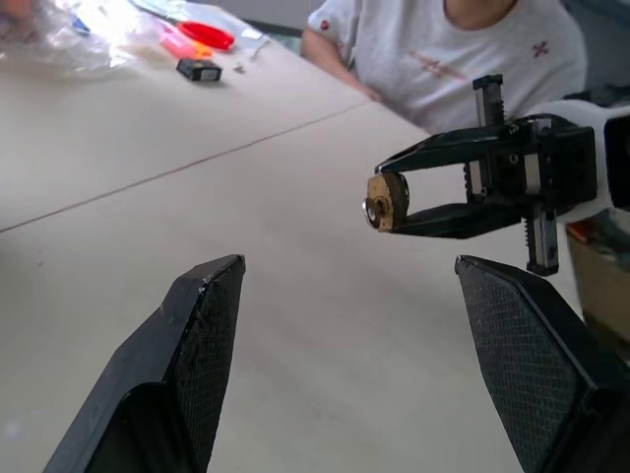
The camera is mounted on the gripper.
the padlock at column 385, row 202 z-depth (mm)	177
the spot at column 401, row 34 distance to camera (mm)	727
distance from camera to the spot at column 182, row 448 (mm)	64
